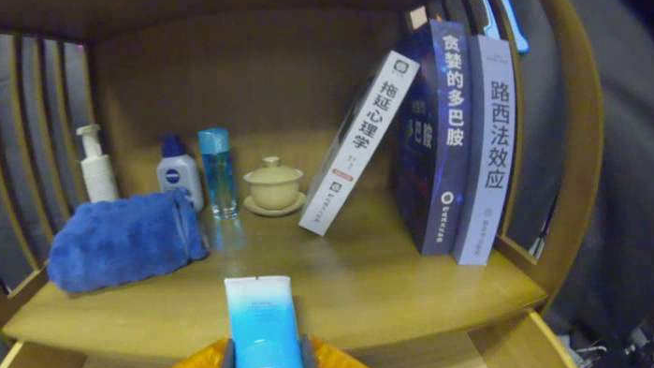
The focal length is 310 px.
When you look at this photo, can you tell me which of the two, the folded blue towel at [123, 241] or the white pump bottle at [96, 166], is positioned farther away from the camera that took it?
the white pump bottle
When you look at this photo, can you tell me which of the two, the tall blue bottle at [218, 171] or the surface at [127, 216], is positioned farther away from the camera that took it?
the tall blue bottle at [218, 171]
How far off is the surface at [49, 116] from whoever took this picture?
26.5cm
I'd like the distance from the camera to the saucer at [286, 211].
41.6cm
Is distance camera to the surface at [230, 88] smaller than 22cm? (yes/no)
no
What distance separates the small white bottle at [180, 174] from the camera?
41.2cm
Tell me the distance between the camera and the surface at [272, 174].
41.0cm
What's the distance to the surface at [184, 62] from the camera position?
41.5cm
